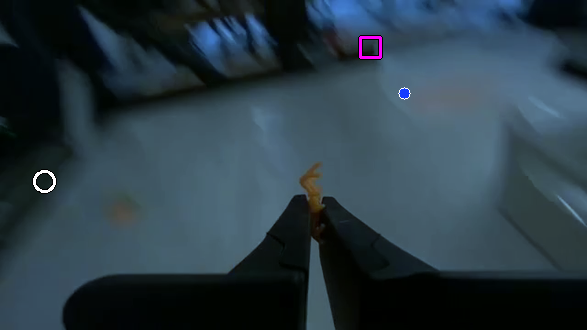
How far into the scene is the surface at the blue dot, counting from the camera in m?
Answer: 0.451m.
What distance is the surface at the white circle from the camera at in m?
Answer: 0.415m.
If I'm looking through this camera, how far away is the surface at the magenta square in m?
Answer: 0.601m.
